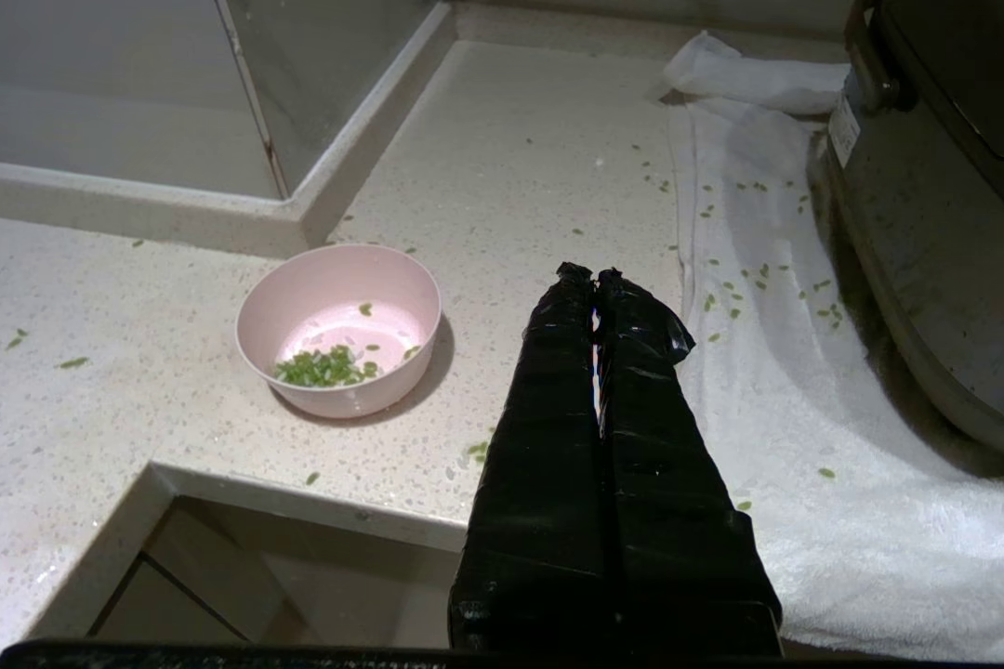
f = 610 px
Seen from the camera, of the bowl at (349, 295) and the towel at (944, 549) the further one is the bowl.
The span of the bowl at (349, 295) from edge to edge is 11.8 centimetres.
